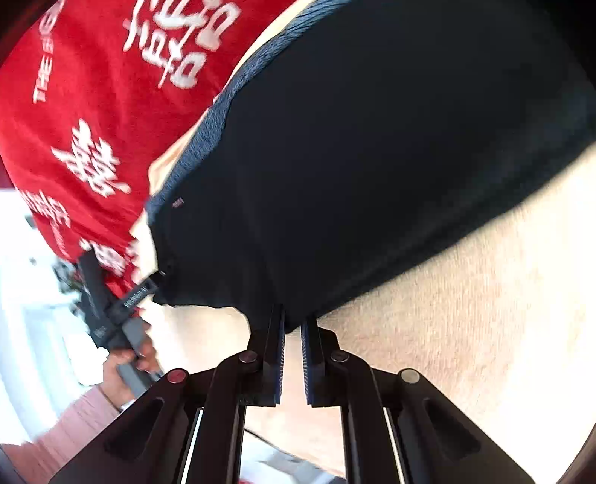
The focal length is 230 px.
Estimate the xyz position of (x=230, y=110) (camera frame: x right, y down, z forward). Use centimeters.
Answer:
(-6.4, -13.0, 19.4)

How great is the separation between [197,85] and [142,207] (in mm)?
392

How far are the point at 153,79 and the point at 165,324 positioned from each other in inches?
17.51

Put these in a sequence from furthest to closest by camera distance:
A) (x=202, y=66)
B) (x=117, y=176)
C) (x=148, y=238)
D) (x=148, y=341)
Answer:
(x=148, y=238)
(x=117, y=176)
(x=148, y=341)
(x=202, y=66)

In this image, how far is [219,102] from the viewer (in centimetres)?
19.8

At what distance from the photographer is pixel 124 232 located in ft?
1.878

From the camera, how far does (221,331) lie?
0.247m

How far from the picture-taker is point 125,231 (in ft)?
1.860

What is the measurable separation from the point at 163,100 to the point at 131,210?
14.85 inches

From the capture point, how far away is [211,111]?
213mm

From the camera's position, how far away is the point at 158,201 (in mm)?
329

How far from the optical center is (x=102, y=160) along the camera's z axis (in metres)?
0.309

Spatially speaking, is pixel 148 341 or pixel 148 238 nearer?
pixel 148 341

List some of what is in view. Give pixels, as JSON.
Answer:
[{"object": "cream cloth", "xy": [467, 298]}, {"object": "pants", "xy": [372, 166]}, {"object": "pink sleeve", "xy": [71, 429]}]

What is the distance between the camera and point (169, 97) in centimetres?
24.2

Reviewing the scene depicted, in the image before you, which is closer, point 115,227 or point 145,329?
point 145,329

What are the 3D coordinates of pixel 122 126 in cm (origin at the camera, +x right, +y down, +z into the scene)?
(-27.9, -19.2, 25.9)

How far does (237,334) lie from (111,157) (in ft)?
1.295
